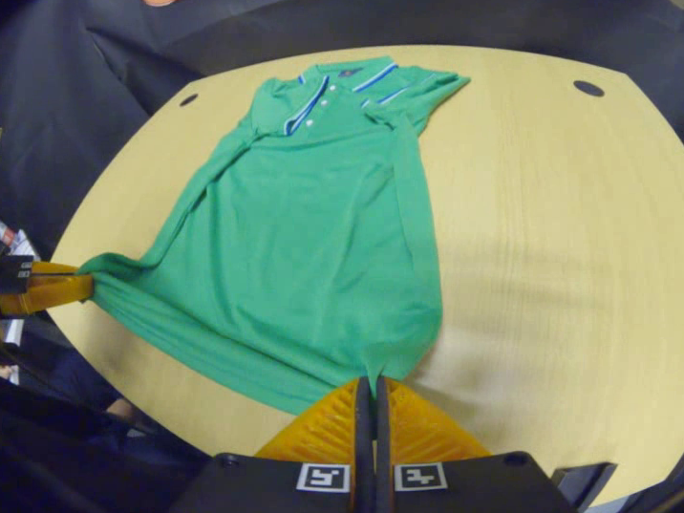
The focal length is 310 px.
Is the gap between the camera and the spot at <128, 302> smaller than 0.5 metres?
a: No
b: Yes
b
I'm wondering how far the spot at <486, 401> is from the spot at <412, 46>.
a: 0.66 metres
b: 0.43 metres
c: 1.02 metres
d: 0.28 metres
a
Please tell me whether the spot at <412, 46> or the spot at <486, 401> is farther from the camera.
a: the spot at <486, 401>
b: the spot at <412, 46>
b
